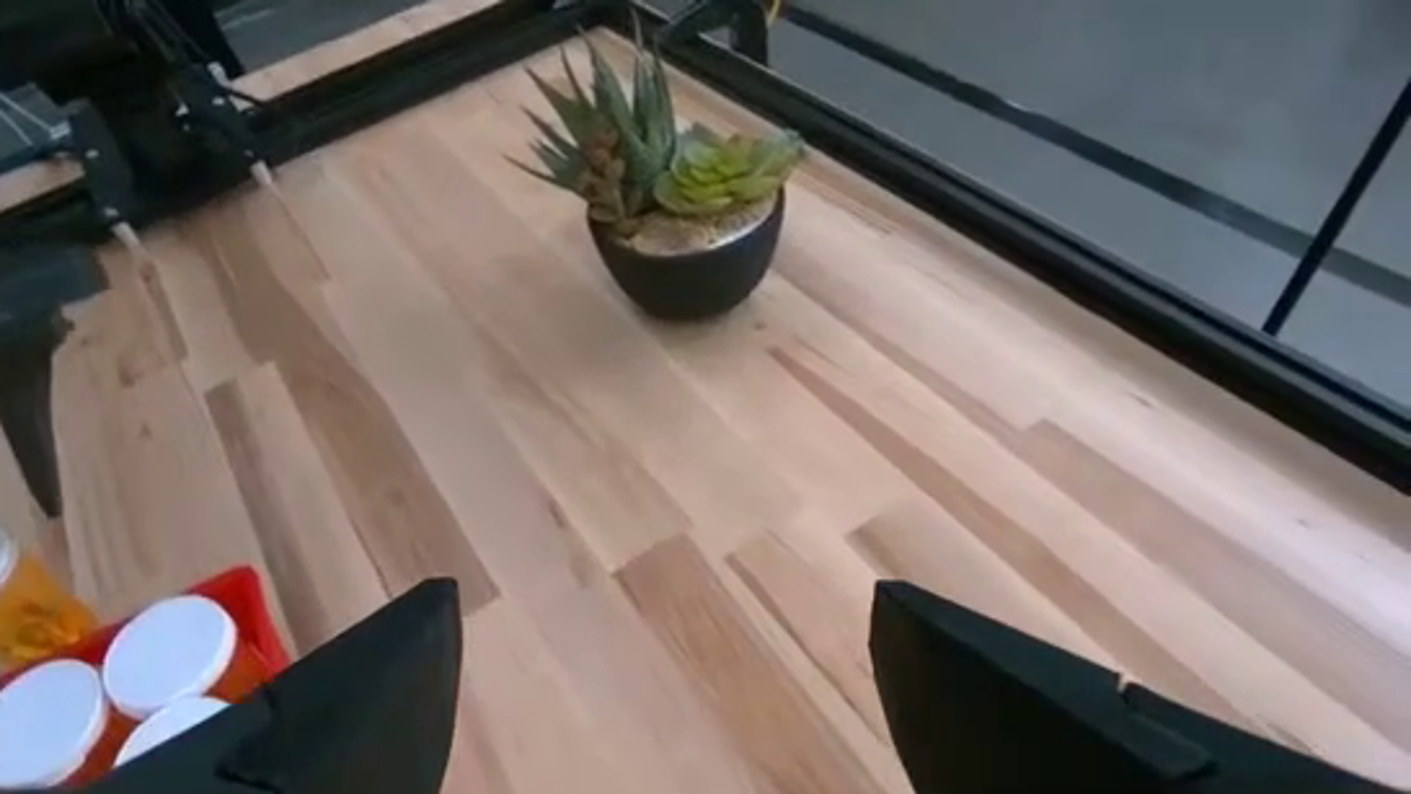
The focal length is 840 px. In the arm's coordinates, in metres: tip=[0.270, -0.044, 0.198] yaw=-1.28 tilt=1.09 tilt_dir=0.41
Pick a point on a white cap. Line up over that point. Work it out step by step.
White cap: at (34, 735)
Spot straight below the gripper: below the picture
Offset right in the picture ≈ -0.235 m
Offset up in the picture ≈ 0.057 m
Picture right, in the arm's axes = (cos(yaw), sin(yaw)) = (cos(-1.28), sin(-1.28)) = (0.287, -0.958)
Picture up, in the arm's axes = (-sin(yaw), cos(yaw)) = (0.958, 0.287)
Move = offset right × picture right + offset up × picture up = -0.235 × (0.287, -0.958) + 0.057 × (0.958, 0.287) = (-0.013, 0.241) m
Target = tip + move = (0.270, -0.044) + (-0.013, 0.241) = (0.257, 0.197) m
Distance to move = √((-0.013)² + 0.241²) = 0.241 m
Already lined up (within 0.02 m)? 0.241 ≥ 0.02, so no
